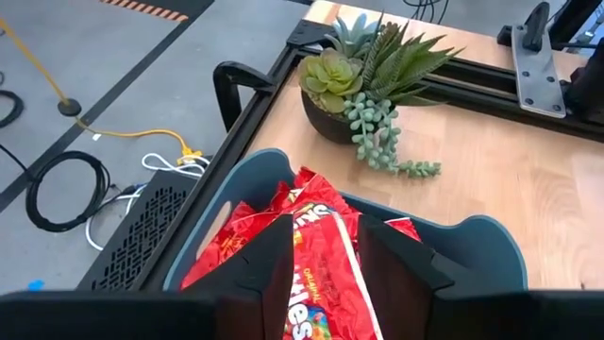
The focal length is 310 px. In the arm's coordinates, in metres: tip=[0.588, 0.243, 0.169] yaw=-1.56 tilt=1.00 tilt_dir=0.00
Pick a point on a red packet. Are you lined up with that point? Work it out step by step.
Red packet: pixel (316, 274)
Spot straight below the gripper: (322, 283)
Gap right in the image ≈ -0.003 m
Gap up in the image ≈ 0.004 m
Image right, in the arm's axes = (cos(yaw), sin(yaw)) = (cos(-1.56), sin(-1.56)) = (0.011, -1.000)
Image up, in the arm's axes = (-sin(yaw), cos(yaw)) = (1.000, 0.011)
Move = gap right × image right + gap up × image up = -0.003 × (0.011, -1.000) + 0.004 × (1.000, 0.011) = (0.004, 0.003) m
Goal = tip + move = (0.588, 0.243) + (0.004, 0.003) = (0.592, 0.246) m
Length of the move = √(0.004² + 0.003²) = 0.005 m
Lined up (within 0.02 m)? 0.005 < 0.02, so yes
